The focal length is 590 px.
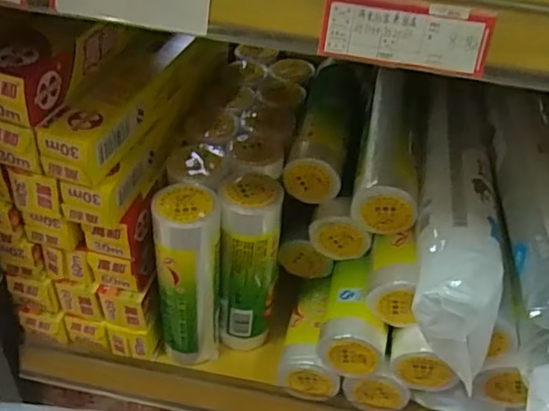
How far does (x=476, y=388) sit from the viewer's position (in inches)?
20.84

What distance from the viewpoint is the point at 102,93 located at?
19.61 inches

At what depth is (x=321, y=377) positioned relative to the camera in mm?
569

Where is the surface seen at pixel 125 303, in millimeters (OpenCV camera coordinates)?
(-145, 95, 571)

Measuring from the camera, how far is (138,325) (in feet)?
1.914

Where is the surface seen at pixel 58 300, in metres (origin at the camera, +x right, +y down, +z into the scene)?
(-0.216, 0.096, 0.589)

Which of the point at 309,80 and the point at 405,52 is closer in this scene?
the point at 405,52

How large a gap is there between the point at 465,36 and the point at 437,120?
29.4 centimetres

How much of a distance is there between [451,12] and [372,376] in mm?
356

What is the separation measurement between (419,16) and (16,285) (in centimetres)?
46.0

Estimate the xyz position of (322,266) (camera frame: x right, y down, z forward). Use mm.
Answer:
(52, 65, 631)

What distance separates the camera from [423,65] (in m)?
0.332

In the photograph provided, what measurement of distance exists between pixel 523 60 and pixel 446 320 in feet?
1.223

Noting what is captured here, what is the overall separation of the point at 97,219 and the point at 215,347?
208 millimetres

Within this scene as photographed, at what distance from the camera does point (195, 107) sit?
2.050ft

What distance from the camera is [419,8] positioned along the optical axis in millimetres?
323

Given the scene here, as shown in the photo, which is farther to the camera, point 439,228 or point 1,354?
point 1,354

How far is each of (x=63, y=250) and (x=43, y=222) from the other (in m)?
0.035

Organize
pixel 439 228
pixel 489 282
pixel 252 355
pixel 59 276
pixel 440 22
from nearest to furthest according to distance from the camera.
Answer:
pixel 440 22 → pixel 489 282 → pixel 439 228 → pixel 59 276 → pixel 252 355

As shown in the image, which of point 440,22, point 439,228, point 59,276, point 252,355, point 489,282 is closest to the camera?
point 440,22

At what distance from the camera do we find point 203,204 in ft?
1.666

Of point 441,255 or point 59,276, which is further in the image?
point 59,276

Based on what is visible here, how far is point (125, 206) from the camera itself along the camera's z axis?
0.515 meters
